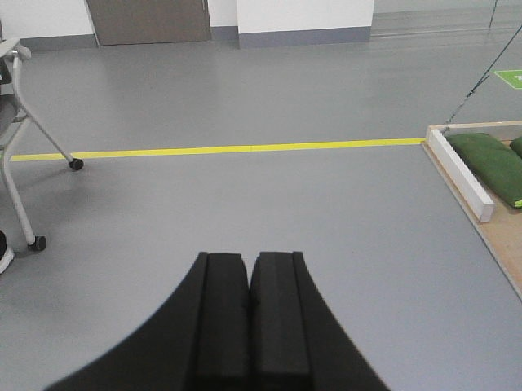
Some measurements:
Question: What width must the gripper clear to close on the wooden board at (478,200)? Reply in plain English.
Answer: A grasp on the wooden board at (478,200) requires a jaw opening of about 0.075 m.

